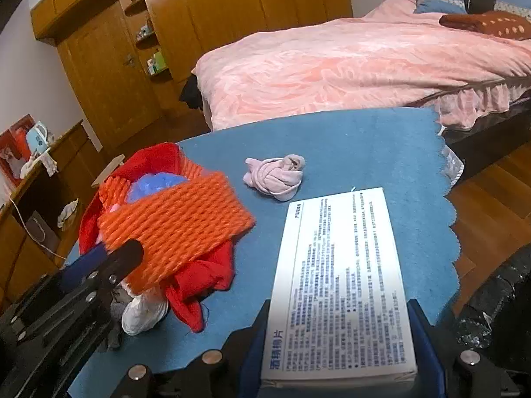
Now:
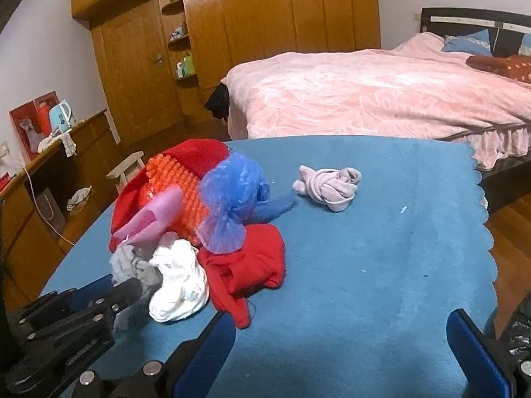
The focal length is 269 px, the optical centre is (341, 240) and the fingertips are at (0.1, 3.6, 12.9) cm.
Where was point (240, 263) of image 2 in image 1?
[186, 272]
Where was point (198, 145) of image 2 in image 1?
[147, 155]
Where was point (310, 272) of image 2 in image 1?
[259, 270]
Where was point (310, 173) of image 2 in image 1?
[255, 165]
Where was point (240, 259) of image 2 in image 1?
[185, 269]
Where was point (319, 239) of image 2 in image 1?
[267, 234]
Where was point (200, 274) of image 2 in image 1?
[157, 286]
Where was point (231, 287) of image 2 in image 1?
[180, 296]
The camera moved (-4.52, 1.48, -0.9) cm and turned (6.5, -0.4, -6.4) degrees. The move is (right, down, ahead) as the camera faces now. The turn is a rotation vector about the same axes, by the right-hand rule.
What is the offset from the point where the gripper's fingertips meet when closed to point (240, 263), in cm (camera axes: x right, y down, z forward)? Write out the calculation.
In image 1: (186, 272)
Lens distortion: too large to triangulate
Depth by eye ≈ 18.2 cm
Right of the camera ≈ -7.2 cm
Down from the camera ≈ 1.6 cm
Offset = (right, down, depth) - fingertips = (-7.2, 1.6, 18.2) - (0.1, 3.6, 12.9) = (-7.3, -2.0, 5.3) cm
Between the fingers? no
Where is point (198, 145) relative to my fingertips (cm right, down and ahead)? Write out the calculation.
In image 1: (147, 155)
Lens distortion: too large to triangulate
Depth by eye ≈ 24.9 cm
Right of the camera ≈ -15.6 cm
Down from the camera ≈ -10.4 cm
Offset = (right, down, depth) - fingertips = (-15.6, -10.4, 24.9) - (0.1, 3.6, 12.9) = (-15.7, -14.0, 12.0) cm
Between the fingers? no
